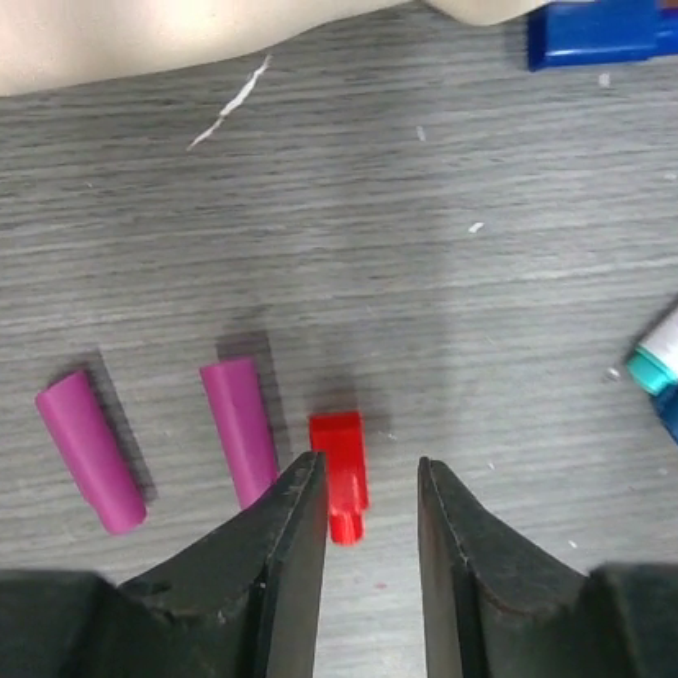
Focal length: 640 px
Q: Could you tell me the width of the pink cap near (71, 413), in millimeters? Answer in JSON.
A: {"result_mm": 13}
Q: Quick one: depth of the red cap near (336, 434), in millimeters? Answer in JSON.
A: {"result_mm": 155}
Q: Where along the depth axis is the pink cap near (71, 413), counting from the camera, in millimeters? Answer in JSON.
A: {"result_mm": 147}
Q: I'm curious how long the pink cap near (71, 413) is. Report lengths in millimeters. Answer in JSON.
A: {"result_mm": 41}
